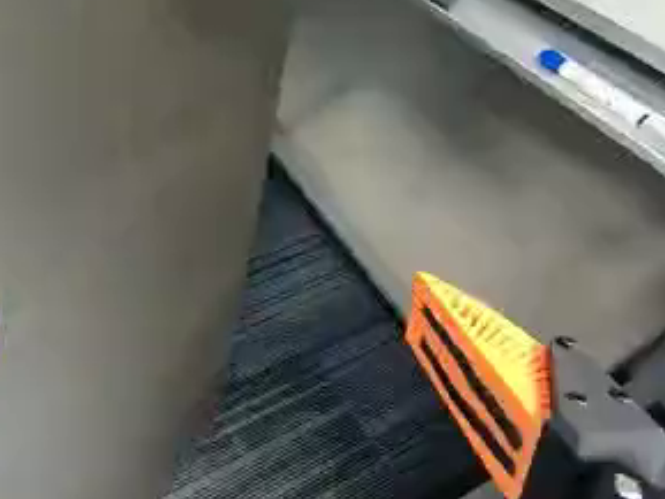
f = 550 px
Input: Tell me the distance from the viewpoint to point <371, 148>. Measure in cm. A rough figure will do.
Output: 120 centimeters from the camera.
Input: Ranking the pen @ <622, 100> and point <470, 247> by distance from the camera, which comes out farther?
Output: Point <470, 247> sits farther back.
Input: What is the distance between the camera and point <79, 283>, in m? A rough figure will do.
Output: About 0.32 meters from the camera.
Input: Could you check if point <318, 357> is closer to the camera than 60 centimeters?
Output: no
